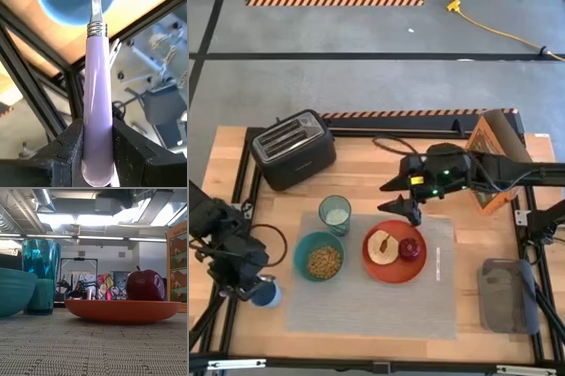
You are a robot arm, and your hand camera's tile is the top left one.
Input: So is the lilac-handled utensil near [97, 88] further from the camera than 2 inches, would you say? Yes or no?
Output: Yes.
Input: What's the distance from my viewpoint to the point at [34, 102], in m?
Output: Estimated at 0.201 metres.
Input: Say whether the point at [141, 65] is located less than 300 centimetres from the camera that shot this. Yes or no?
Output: Yes.
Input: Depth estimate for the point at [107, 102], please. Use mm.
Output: Somewhere near 95 millimetres.
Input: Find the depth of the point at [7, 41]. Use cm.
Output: 18.8 centimetres.
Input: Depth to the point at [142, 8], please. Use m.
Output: Looks like 0.312 metres.
